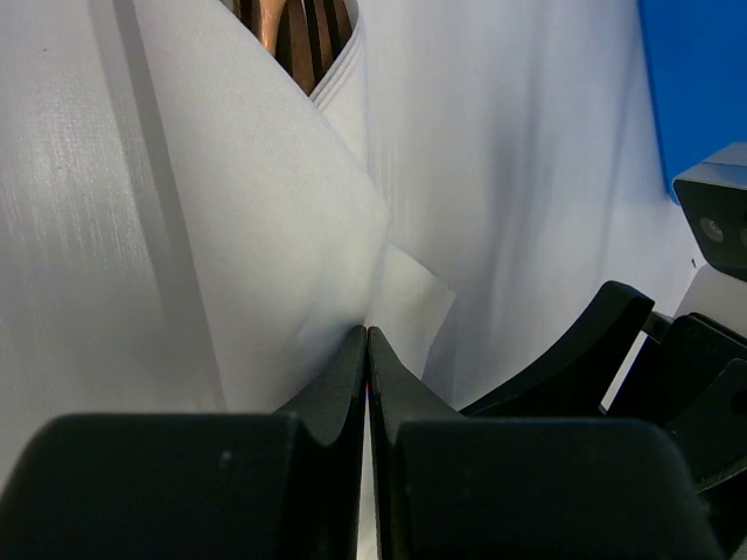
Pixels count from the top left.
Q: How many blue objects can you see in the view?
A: I can see one blue object.
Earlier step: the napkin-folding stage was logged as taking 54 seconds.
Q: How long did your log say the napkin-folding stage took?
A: 54 seconds
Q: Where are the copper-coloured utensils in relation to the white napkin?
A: Tucked inside the napkin
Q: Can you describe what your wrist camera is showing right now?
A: My dark gripper fingers are at a folded white napkin with copper-coloured utensils tucked into it, on a white surface, with another black robotic gripper at the right and a blue object in the top right corner.
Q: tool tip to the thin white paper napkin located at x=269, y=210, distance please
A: approximately 53 millimeters
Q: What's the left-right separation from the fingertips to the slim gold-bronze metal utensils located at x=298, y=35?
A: left 16 millimeters
